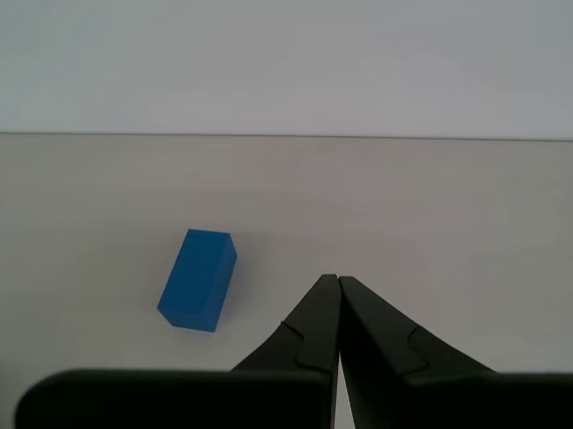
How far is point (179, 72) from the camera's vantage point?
1.357 feet

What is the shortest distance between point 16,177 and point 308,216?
345mm

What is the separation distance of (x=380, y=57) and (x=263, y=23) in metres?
0.117

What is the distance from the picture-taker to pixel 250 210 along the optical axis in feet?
1.339

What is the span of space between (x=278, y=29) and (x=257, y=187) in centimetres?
15.8

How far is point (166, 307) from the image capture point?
308mm

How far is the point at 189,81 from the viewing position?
421 millimetres

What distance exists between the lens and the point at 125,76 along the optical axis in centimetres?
42.5

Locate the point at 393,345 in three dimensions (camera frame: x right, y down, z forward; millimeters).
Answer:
(18, 22, 64)

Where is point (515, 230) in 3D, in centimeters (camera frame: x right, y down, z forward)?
(22.3, 1.5, 36.7)

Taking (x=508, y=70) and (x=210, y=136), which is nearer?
(x=508, y=70)

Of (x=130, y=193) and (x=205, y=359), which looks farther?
(x=130, y=193)

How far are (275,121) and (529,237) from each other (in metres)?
0.293

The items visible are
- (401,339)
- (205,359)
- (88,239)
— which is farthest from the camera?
(88,239)

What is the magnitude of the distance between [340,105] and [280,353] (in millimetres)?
396

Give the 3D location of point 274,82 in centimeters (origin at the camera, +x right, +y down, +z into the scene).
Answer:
(-1.2, -13.9, 41.2)

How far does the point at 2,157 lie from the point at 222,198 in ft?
0.950

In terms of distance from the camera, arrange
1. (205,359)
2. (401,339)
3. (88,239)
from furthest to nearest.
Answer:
(88,239), (205,359), (401,339)

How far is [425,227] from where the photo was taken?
0.378 metres

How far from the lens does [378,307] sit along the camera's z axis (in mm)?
81

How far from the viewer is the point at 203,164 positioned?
451mm

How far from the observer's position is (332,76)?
1.312ft

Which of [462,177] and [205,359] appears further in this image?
[462,177]
